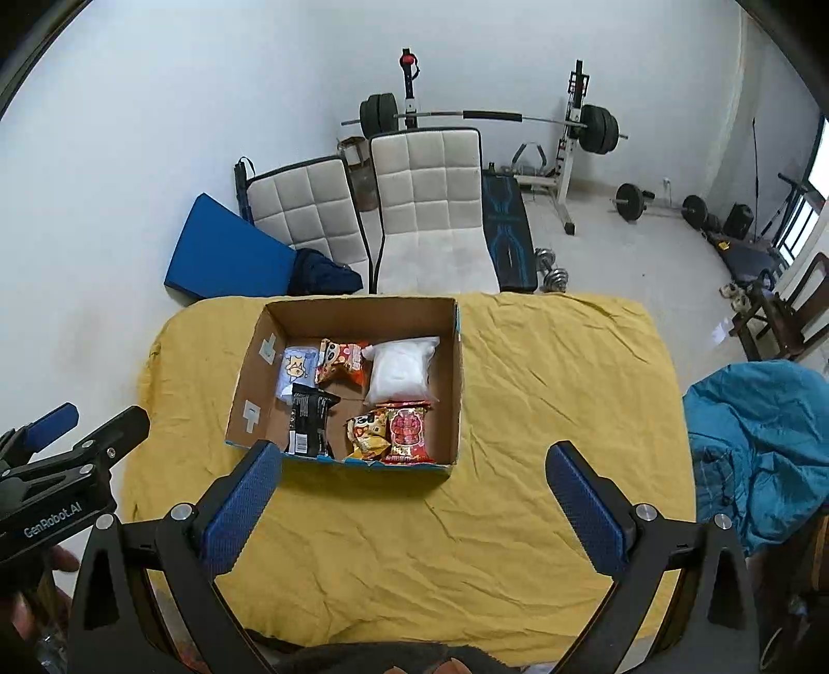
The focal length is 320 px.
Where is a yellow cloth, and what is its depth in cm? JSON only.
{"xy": [476, 558], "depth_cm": 37.5}
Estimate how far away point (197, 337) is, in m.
0.605
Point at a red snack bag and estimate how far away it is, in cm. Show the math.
Pixel: (407, 429)
Edge pixels: (404, 402), (408, 464)
Apparent size = sqrt((408 - 404)^2 + (464 - 402)^2) = 62 px
Physical size ≈ 9.0 cm
Distance = focal length * physical size / apparent size = 320 * 9.0 / 62 = 46.5 cm
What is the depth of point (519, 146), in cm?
169.9
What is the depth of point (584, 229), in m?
1.721
